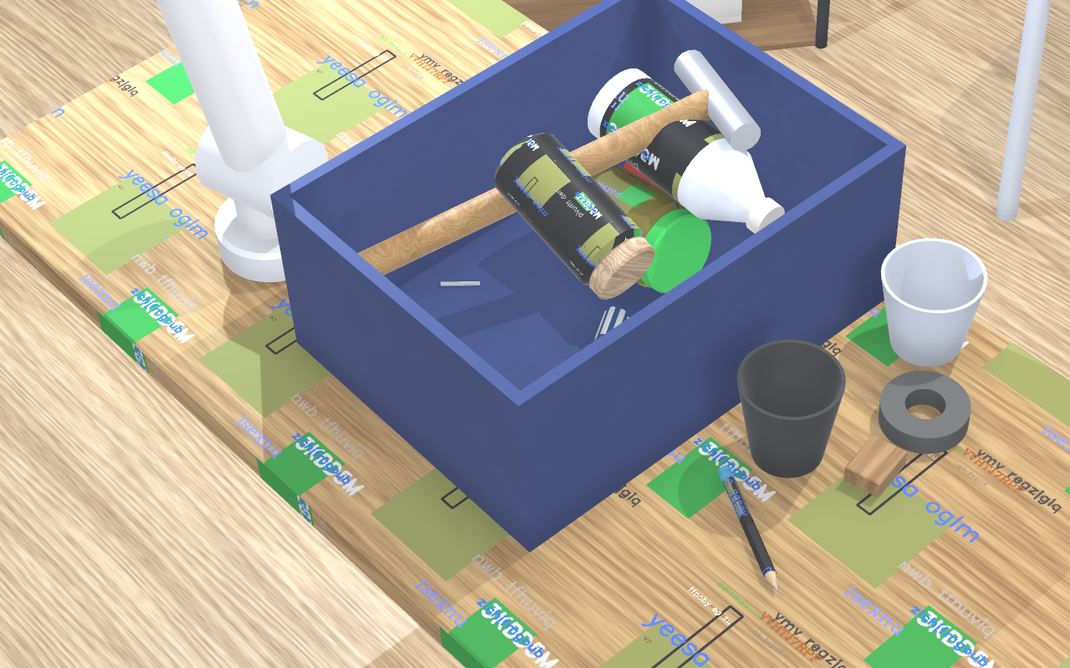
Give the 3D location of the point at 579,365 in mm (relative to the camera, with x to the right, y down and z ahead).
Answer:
(32, 23, 1584)

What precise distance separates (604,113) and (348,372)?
298 millimetres

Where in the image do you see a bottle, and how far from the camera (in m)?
(685, 154), 1.758 m

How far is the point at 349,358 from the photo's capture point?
1.77m

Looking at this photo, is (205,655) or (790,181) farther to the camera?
(205,655)

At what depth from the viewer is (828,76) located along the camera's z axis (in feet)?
10.41

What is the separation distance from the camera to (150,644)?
8.338 ft

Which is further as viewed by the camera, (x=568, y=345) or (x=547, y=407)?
(x=568, y=345)

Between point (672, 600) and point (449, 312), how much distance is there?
1.148 ft

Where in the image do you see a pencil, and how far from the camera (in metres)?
(748, 525), 1.679 metres

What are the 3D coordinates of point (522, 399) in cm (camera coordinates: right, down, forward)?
(-0.9, 4.7, 156.3)

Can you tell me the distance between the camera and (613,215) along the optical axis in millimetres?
1687

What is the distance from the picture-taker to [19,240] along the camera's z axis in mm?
1952

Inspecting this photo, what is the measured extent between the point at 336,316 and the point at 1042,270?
1.41 m

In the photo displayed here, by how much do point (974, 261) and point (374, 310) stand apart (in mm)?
487

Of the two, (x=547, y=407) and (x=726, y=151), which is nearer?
(x=547, y=407)

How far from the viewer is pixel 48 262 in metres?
1.92

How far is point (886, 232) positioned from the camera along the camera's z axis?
5.856 ft

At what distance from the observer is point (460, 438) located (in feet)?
5.49
